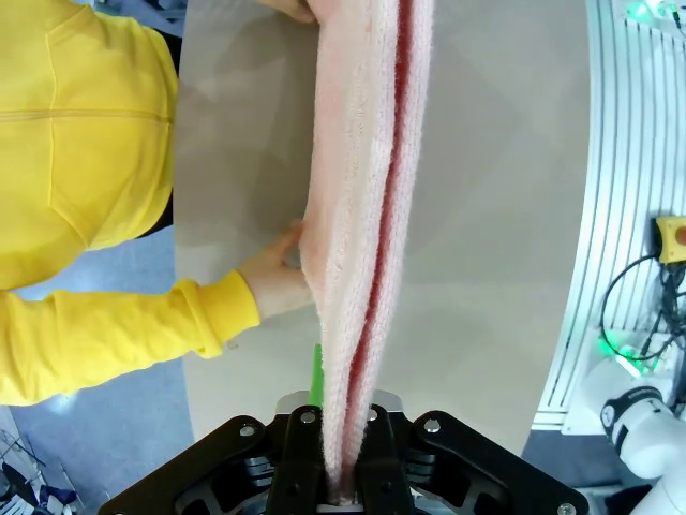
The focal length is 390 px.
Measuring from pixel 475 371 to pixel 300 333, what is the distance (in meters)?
0.266

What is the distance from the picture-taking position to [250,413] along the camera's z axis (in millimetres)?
627

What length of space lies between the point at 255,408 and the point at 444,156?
49.6cm

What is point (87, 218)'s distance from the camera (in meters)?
0.424

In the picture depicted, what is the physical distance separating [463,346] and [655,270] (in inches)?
17.28

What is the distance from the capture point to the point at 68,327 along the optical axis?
353 mm

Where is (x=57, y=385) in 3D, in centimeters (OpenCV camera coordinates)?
(-32.9, 14.0, 34.9)

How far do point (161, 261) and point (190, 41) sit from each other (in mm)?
1293

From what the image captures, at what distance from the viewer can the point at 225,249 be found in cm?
56.2

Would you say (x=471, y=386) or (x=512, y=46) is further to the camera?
(x=471, y=386)

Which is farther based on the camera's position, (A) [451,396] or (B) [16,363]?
(A) [451,396]

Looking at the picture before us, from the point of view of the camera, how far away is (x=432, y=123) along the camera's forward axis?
1.541 feet

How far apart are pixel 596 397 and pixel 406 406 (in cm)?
37.6

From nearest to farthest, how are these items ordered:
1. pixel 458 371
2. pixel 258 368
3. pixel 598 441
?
pixel 458 371, pixel 258 368, pixel 598 441

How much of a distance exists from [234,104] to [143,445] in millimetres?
2202

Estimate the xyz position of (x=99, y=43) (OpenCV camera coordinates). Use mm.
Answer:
(-301, -273, 359)

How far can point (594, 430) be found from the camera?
2.096 ft

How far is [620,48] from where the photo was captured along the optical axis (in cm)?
49.2

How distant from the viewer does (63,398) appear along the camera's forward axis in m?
2.013

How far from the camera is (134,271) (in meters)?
1.651

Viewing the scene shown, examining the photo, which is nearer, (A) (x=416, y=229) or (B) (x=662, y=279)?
(A) (x=416, y=229)

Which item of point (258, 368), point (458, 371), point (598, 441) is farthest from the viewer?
point (598, 441)

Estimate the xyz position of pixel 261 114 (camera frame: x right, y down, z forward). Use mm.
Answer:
(-113, -208, 506)
